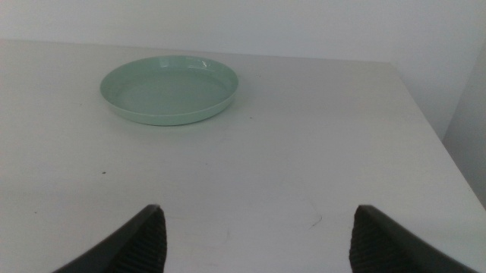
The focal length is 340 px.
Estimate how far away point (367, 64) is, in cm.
59.9
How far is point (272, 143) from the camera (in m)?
0.39
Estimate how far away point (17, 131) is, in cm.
39.0
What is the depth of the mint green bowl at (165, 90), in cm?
44.7
